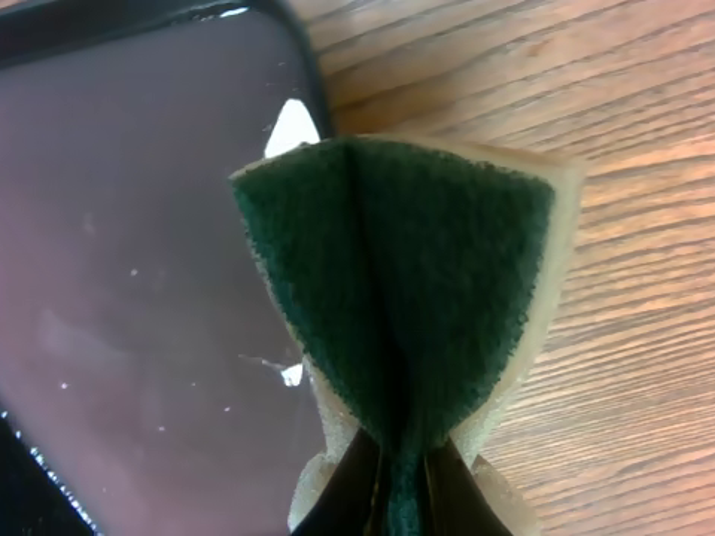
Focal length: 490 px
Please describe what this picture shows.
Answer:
A gripper pinches a folded dark green and pale yellow sponge-like pad above a dark, glossy tray-like object and a wood-grain surface.
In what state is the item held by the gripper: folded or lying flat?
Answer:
Folded
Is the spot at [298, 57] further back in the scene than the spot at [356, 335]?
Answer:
Yes.
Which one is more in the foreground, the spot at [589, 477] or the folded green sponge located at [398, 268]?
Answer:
The folded green sponge located at [398, 268].
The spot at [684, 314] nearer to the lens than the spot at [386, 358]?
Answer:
No.
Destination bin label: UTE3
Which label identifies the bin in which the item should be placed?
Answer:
UTE3
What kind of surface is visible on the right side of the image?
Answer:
It is a light brown surface with a wood-grain pattern.
